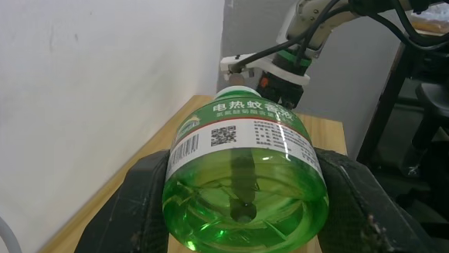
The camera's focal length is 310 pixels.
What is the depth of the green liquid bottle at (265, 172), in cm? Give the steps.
Actual span: about 3.8 cm
Opposite edges: (167, 172), (321, 172)
Span in the image = 321 - 167 = 154 px
Distance = focal length * actual span / span in the image = 310 * 3.8 / 154 = 7.6 cm
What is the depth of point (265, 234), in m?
0.08
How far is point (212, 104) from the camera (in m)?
0.09
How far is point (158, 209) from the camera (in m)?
0.07
